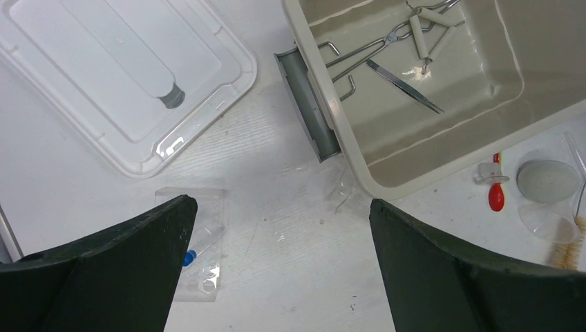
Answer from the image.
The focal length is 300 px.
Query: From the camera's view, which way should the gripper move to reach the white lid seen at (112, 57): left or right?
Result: Left.
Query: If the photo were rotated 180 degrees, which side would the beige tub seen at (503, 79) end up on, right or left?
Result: Left.
